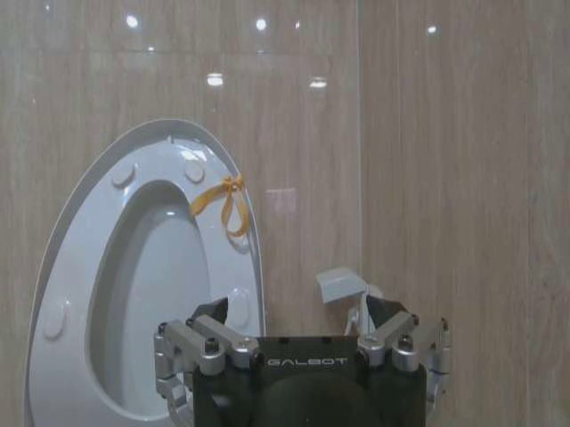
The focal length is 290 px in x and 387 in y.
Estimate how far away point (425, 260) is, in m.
0.50
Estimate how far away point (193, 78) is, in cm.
81.7
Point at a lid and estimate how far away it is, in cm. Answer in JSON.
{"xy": [151, 293], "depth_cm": 54.6}
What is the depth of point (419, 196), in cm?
52.0
